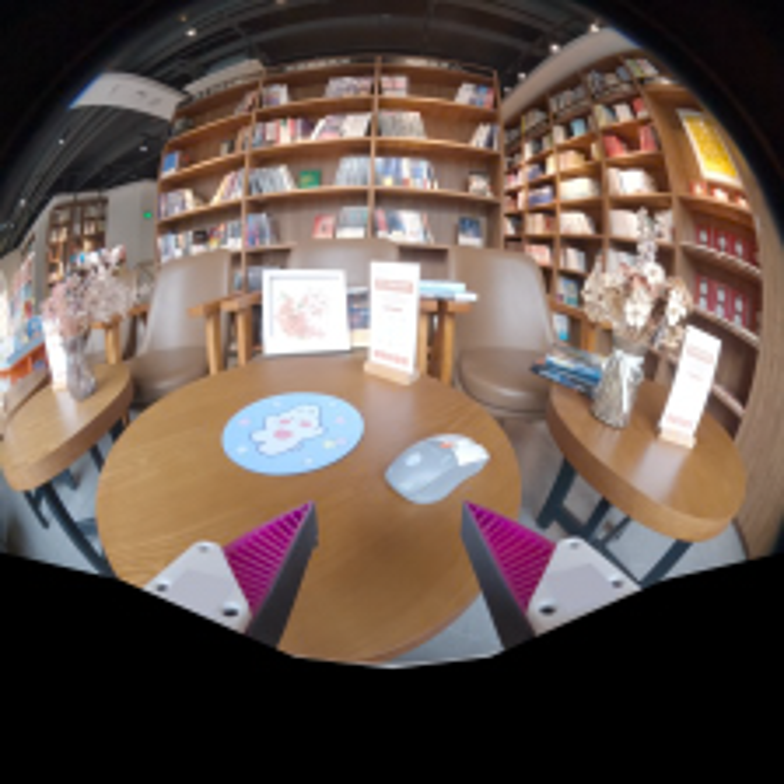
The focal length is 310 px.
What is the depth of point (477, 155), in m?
1.607
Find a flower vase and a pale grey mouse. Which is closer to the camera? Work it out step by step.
Flower vase: at (614, 397), depth ≈ 42.3 cm
Pale grey mouse: at (428, 470), depth ≈ 31.2 cm
Compare the depths: 31.2 < 42.3
Closer: pale grey mouse
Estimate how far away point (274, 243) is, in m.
1.880
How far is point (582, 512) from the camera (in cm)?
87.2
